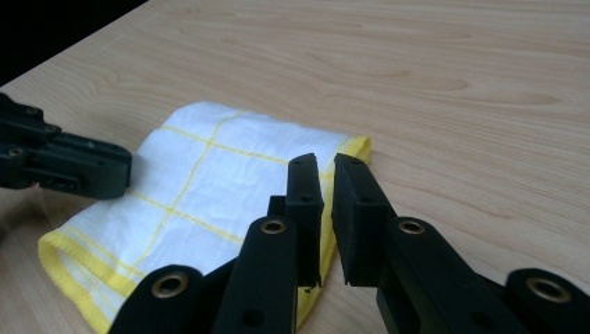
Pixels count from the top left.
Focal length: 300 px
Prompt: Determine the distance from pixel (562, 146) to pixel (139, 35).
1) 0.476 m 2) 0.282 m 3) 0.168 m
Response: 1) 0.476 m

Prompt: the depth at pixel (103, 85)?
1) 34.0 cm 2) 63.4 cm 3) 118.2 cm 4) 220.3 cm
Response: 1) 34.0 cm

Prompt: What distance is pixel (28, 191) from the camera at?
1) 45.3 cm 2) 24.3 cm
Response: 2) 24.3 cm

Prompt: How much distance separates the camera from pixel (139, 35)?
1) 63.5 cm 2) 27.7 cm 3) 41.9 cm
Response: 3) 41.9 cm

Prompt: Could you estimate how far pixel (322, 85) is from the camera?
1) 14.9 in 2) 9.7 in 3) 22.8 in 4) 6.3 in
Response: 2) 9.7 in

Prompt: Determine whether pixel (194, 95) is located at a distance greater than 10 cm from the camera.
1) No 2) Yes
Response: 2) Yes

